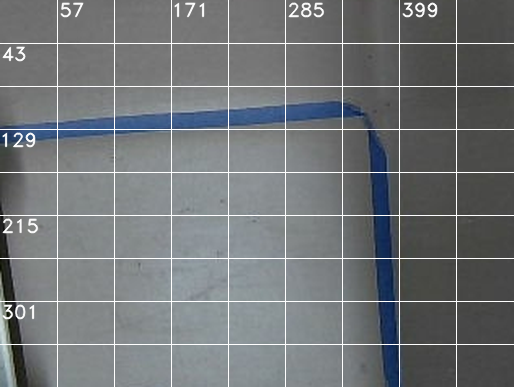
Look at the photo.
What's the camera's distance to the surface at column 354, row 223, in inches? About 18.0 inches.
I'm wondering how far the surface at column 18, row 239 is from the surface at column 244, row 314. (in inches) About 5.7 inches.
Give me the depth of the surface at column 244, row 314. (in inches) About 18.8 inches.
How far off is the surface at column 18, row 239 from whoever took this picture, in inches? About 19.1 inches.
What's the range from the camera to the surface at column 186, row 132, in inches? About 18.0 inches.
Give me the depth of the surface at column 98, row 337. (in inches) About 19.3 inches.
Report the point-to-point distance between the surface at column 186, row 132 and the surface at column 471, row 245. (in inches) About 7.3 inches.
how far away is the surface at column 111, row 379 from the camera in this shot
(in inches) About 19.5 inches.
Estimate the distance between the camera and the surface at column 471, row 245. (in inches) About 17.8 inches.
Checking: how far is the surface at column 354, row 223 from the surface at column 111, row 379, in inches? About 7.2 inches.
